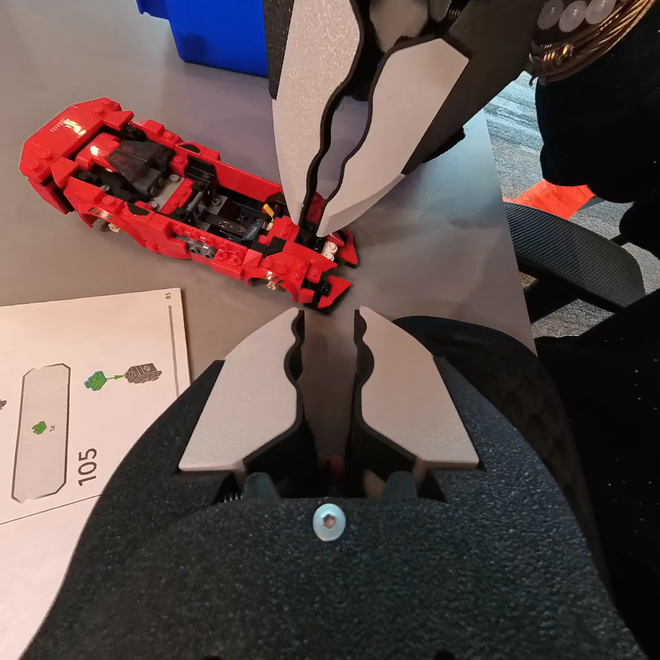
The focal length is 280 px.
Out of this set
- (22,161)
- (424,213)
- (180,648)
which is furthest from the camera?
(424,213)

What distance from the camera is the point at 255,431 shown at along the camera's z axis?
0.07 m

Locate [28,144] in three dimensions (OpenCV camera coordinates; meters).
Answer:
(-0.142, -0.087, 0.130)

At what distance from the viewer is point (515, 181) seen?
1507 mm

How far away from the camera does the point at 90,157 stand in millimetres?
139

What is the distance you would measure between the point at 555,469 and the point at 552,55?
0.21m

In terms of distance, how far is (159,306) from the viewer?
148mm

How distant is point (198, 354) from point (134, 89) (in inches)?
8.33

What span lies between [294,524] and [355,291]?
0.481ft

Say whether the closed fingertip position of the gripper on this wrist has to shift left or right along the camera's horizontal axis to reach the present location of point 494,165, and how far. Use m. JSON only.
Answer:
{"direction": "right", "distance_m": 0.164}

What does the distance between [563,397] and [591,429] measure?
0.03 m

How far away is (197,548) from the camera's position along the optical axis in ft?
0.15

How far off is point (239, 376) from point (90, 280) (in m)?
0.12

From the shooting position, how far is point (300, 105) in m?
0.12

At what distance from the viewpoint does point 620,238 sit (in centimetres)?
67.3

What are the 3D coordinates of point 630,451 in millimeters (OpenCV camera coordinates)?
(162, 65, 149)

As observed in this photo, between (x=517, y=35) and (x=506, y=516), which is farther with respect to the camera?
(x=517, y=35)

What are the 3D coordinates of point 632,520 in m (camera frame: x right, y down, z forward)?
(0.150, 0.095, 0.137)

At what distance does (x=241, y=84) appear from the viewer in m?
0.23

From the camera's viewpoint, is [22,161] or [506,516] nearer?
[506,516]

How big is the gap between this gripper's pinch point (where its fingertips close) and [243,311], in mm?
51

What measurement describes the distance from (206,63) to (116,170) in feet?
0.54

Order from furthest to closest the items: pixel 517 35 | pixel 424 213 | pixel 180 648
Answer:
pixel 424 213
pixel 517 35
pixel 180 648

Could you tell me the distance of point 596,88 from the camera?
0.17 m

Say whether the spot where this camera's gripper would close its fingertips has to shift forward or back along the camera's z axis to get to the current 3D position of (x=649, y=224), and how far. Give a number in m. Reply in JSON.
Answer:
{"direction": "forward", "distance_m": 0.088}

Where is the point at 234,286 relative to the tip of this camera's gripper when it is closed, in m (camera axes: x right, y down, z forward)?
(-0.056, -0.017, 0.019)

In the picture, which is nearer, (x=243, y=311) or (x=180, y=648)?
(x=180, y=648)
